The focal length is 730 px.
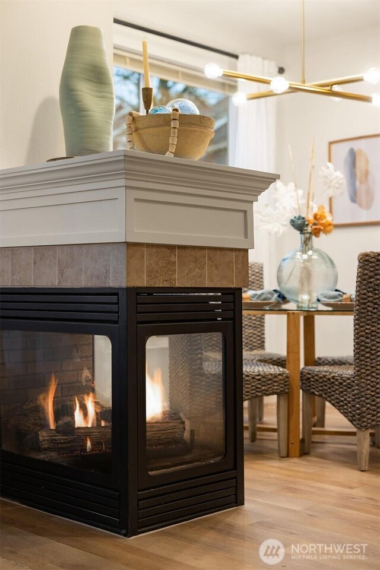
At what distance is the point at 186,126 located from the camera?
251 cm

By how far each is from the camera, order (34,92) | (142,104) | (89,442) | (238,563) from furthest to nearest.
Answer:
(142,104)
(34,92)
(89,442)
(238,563)

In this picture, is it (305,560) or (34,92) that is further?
(34,92)

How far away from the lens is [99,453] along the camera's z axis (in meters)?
2.44

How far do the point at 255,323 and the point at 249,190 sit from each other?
79.7 inches

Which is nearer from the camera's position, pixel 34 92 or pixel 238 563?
pixel 238 563

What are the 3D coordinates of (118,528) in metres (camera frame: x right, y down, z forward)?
(-0.23, 0.78, 2.34)

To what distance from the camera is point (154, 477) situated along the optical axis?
2.40 m

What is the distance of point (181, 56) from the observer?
5.25 m

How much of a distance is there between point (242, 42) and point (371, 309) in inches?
125

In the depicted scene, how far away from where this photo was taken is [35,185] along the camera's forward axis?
101 inches

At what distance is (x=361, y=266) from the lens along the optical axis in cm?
325

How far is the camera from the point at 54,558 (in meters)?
2.14

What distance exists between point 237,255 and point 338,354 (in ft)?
10.3

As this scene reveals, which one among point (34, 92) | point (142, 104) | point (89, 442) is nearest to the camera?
point (89, 442)

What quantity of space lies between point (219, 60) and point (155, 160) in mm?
3505

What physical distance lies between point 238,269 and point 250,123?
3.23 meters

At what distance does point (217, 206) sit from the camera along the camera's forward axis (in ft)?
8.46

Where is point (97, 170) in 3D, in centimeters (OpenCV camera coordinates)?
(-29, -36, 230)

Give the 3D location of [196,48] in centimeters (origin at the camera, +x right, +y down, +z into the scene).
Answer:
(5, -173, 534)

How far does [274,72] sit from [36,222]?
3.76 meters

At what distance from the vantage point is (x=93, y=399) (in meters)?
2.46

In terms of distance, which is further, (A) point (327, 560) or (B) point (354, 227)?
(B) point (354, 227)
